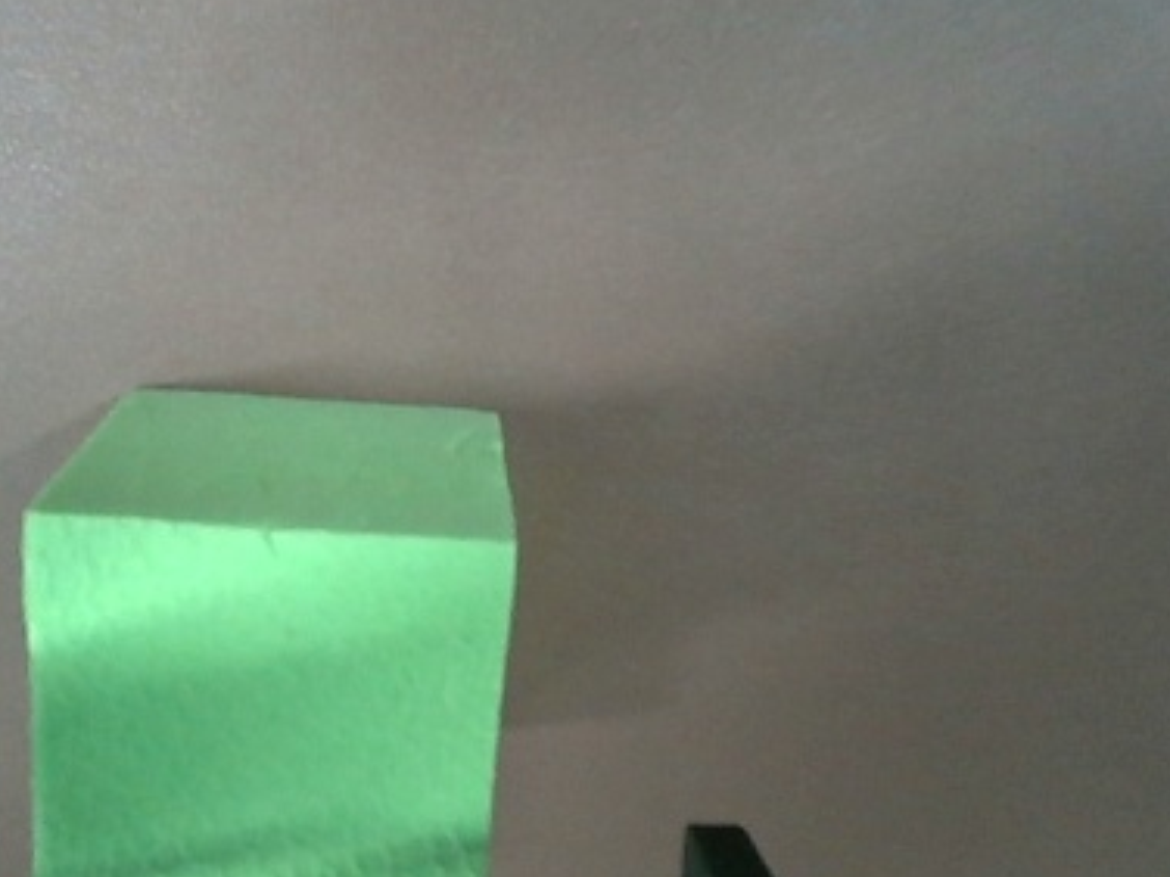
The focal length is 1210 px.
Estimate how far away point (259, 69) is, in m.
0.18
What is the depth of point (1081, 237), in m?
0.19
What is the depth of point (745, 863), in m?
0.13
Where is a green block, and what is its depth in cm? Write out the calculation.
Location: (275, 667)
Opposite edges: (29, 661), (504, 685)
Apparent size = √((504 − 29)² + (685 − 661)²) = 476 px
Real size ≈ 5.9 cm
Distance from the camera = focal length × real size ÷ apparent size = 1210 × 5.9 ÷ 476 = 15.0 cm
